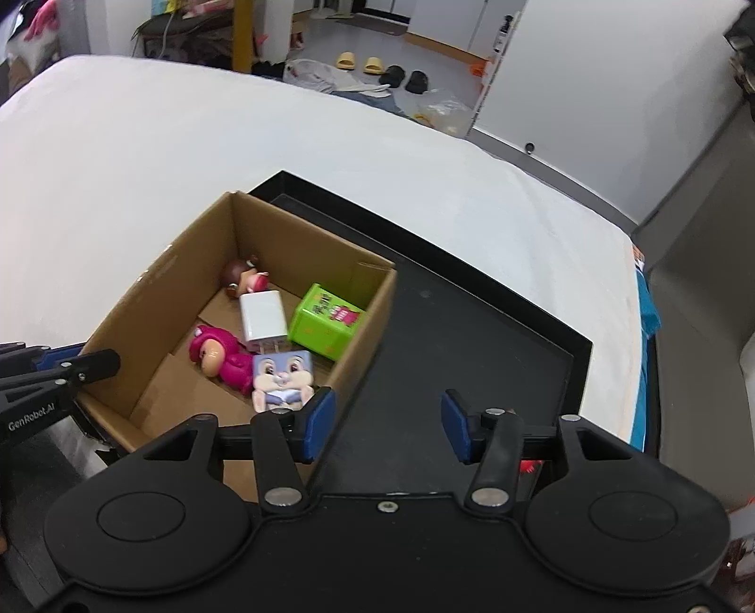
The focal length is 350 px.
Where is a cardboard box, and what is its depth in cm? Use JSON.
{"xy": [158, 388], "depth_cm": 25.3}
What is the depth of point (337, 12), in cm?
234.3
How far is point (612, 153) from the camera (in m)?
1.20
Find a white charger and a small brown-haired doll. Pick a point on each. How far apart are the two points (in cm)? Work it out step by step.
White charger: pixel (263, 318), depth ~ 29.0 cm
Small brown-haired doll: pixel (239, 277), depth ~ 30.1 cm
Offset in the image plane ~ 4.6 cm
Depth offset = 30.1 - 29.0 = 1.1 cm
Total distance = sqrt(offset in the image plane**2 + depth offset**2) = sqrt(4.6**2 + 1.1**2) = 4.7 cm
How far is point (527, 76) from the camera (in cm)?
114.1
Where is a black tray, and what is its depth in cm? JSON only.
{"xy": [528, 362], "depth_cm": 36.7}
